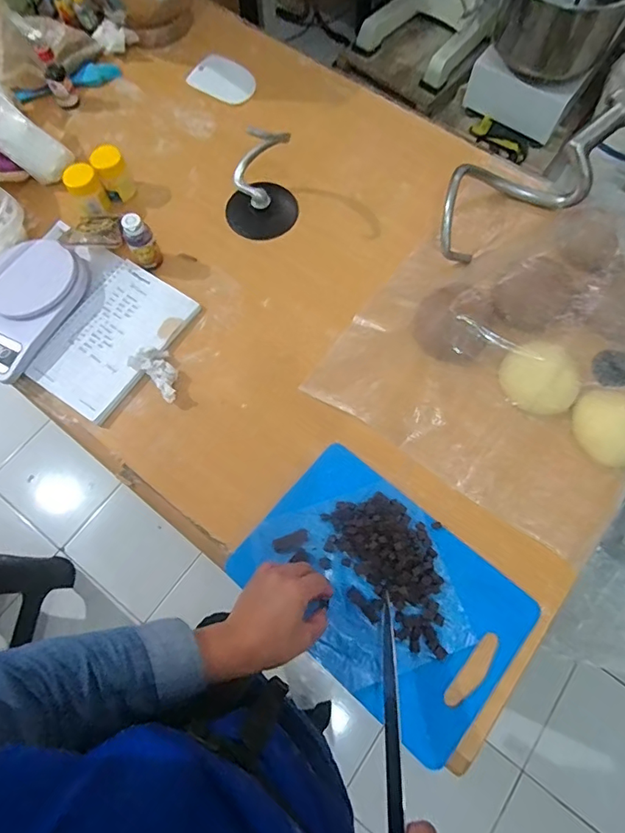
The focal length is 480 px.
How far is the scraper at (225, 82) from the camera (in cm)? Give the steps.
Edge pixels: (195, 66), (253, 95)
Actual span ~ 11.1 cm
Span in the image = sqrt((253 - 195)**2 + (95 - 66)**2) = 65 px
Depth = focal length * actual span / span in the image = 480 * 11.1 / 65 = 82.0 cm
